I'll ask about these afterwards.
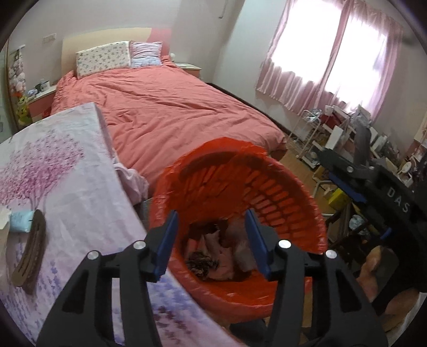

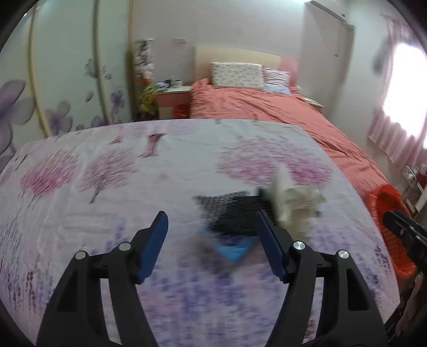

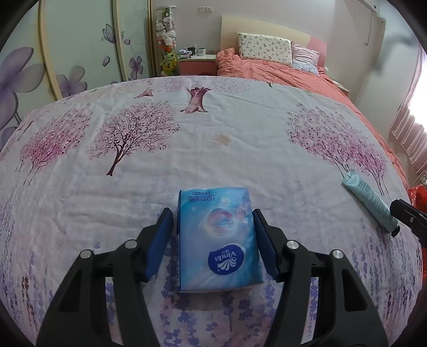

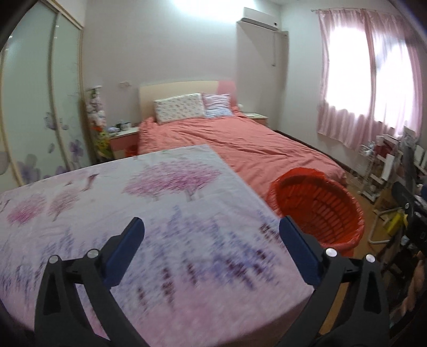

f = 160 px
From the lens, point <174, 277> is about 195mm away.
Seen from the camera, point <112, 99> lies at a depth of 1843mm.
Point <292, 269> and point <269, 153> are 1122mm apart.
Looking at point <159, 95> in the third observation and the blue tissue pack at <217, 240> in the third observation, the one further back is point <159, 95> in the third observation.
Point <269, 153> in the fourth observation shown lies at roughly 1222mm from the camera.
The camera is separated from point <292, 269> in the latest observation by 195mm.
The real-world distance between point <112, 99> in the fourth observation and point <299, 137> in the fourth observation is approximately 3218mm.
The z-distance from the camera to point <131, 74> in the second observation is 1697mm.
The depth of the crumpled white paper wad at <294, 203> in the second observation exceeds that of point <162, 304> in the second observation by 44mm.
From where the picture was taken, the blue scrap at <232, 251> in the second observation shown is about 156mm away.
